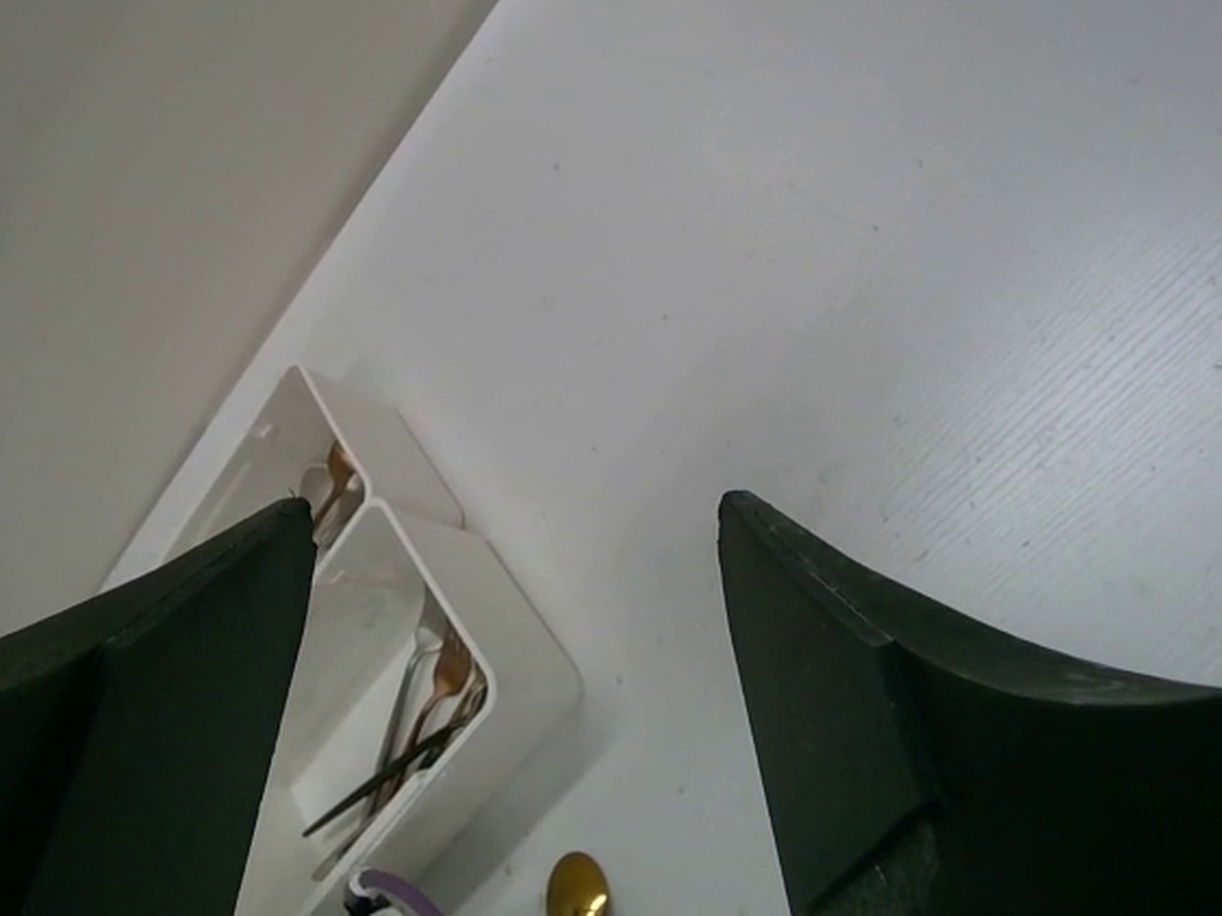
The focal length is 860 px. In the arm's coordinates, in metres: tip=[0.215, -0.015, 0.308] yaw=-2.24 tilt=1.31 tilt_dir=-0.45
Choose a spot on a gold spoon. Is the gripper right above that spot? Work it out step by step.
Gold spoon: at (576, 886)
Going straight down, the gripper lands at: (976, 628)
Error right in the image ≈ -0.214 m
Error up in the image ≈ -0.117 m
Image right, in the arm's axes = (cos(yaw), sin(yaw)) = (cos(-2.24), sin(-2.24)) = (-0.620, -0.784)
Image up, in the arm's axes = (-sin(yaw), cos(yaw)) = (0.784, -0.620)
Move = error right × image right + error up × image up = -0.214 × (-0.620, -0.784) + (-0.117) × (0.784, -0.620) = (0.041, 0.240) m
Goal = tip + move = (0.215, -0.015) + (0.041, 0.240) = (0.256, 0.225) m
Distance to move = √(0.041² + 0.240²) = 0.243 m
Lined up (within 0.02 m)? 0.243 ≥ 0.02, so no
